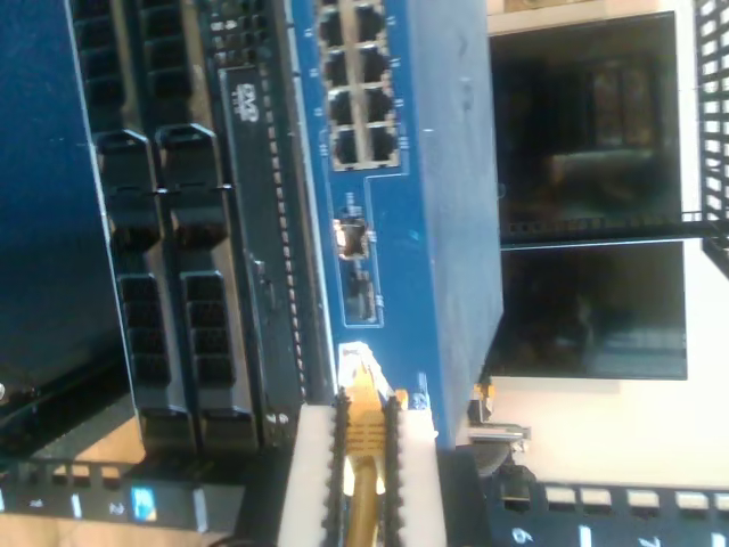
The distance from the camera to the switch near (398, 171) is 26 centimetres.
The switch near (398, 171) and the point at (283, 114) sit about 5 centimetres from each other.
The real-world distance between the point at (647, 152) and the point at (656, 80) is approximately 28 centimetres.
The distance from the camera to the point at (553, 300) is 307 centimetres.
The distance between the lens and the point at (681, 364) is 293 centimetres.
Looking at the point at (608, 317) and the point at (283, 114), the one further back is the point at (608, 317).
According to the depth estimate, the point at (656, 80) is 276 centimetres from the camera.
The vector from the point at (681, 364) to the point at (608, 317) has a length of 35 centimetres.
